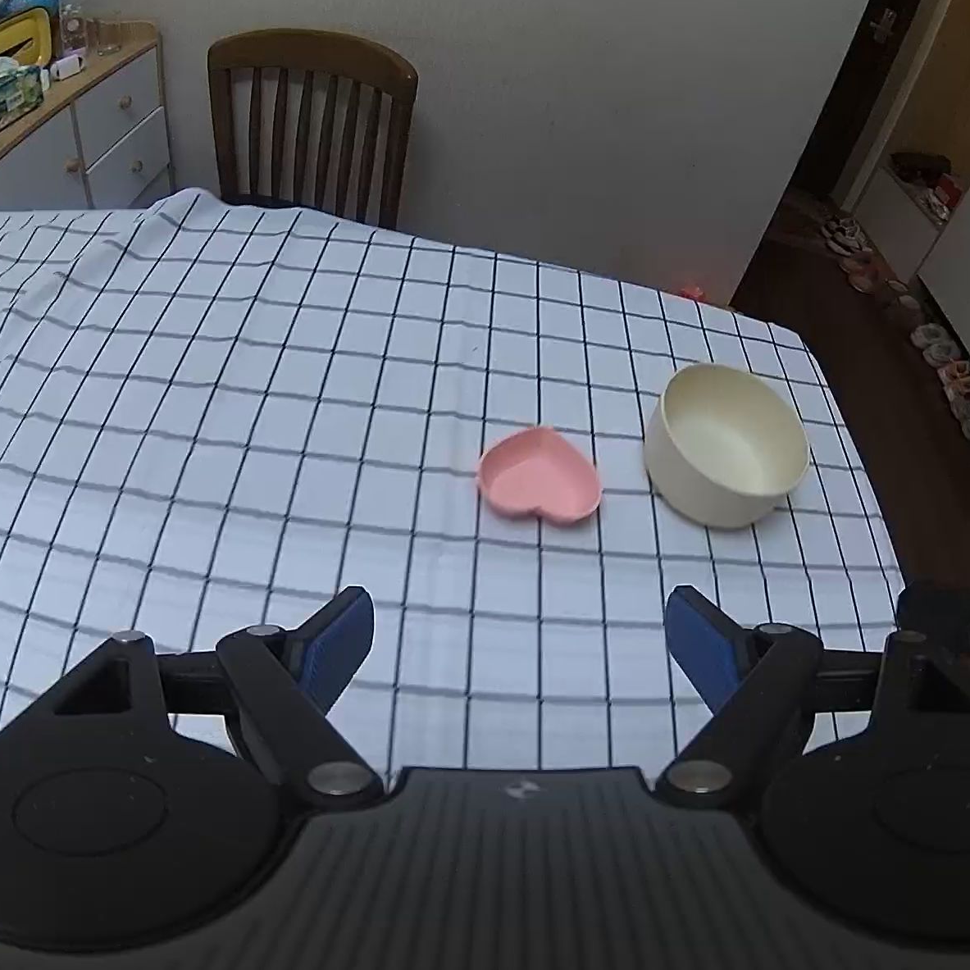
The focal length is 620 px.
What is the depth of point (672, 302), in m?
0.56
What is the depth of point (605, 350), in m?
0.49
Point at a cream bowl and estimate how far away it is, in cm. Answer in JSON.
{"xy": [725, 442], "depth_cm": 45.3}
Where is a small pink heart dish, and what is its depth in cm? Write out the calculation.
Location: (529, 471)
Endpoints: (479, 464), (600, 483)
Apparent span = √((600 - 479)² + (483 - 464)²) = 122 px
Physical span ≈ 7.7 cm
Distance from the camera = focal length × physical span / apparent span = 620 × 7.7 / 122 = 39.1 cm
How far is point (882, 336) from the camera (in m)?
2.08
